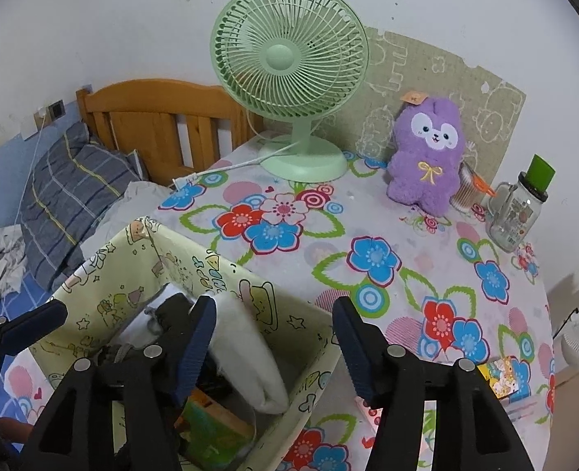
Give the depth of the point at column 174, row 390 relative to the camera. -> That's 58 mm.
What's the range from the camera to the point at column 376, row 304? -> That's 269 mm.
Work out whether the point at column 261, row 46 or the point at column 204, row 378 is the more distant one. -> It's the point at column 261, row 46.
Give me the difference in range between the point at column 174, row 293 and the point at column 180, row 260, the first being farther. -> Roughly 49 mm.
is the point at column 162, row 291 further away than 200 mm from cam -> yes
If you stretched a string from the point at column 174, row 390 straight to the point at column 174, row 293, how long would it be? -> Somewhere around 206 mm.
